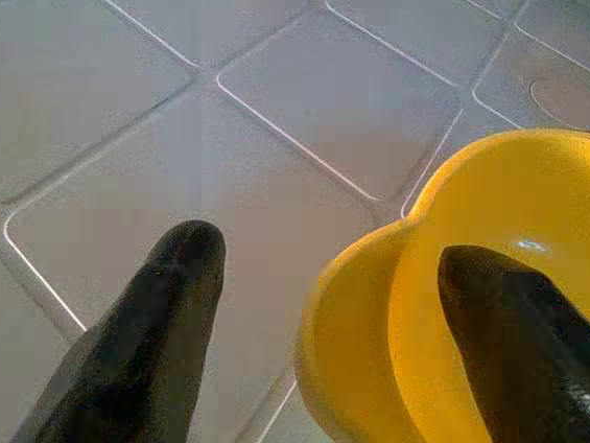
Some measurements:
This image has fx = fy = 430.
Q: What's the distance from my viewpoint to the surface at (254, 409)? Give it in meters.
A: I'd say 0.113 m.
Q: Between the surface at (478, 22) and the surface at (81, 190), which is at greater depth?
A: The surface at (478, 22) is the more distant one.
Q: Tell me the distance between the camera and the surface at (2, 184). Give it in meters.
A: Roughly 0.144 m.
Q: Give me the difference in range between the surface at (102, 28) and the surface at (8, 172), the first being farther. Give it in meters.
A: About 0.058 m further away.
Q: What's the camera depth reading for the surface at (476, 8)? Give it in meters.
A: Close to 0.284 m.
